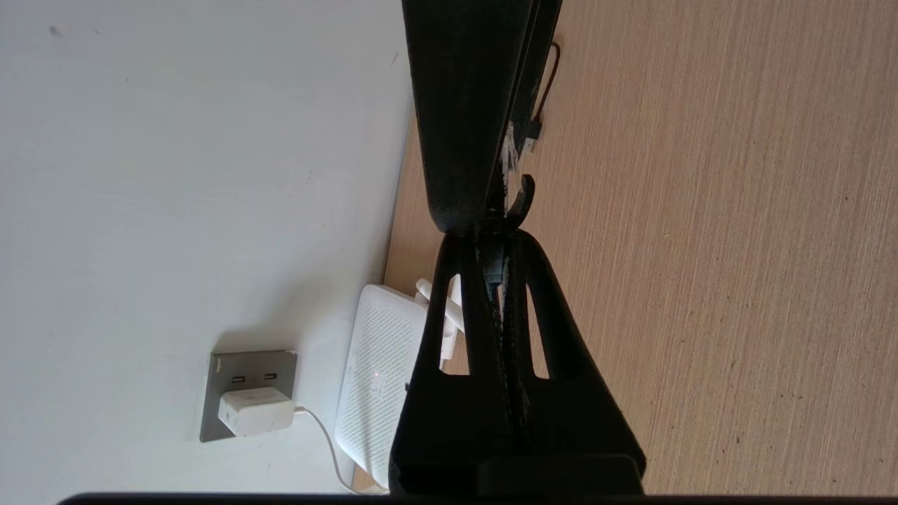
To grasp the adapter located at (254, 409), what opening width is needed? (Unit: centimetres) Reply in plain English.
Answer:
Width-wise, the adapter located at (254, 409) comes in at 4.4 centimetres.
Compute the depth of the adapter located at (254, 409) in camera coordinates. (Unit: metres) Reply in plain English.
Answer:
In camera coordinates, the adapter located at (254, 409) has a depth of 0.428 metres.
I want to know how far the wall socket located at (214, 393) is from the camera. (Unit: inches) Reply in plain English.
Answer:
The wall socket located at (214, 393) is at a depth of 17.1 inches.
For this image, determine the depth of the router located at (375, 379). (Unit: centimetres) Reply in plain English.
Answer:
Seen from the camera, the router located at (375, 379) lies at a depth of 49.3 centimetres.
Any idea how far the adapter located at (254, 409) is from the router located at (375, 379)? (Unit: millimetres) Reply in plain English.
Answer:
The actual distance between the adapter located at (254, 409) and the router located at (375, 379) is close to 124 millimetres.
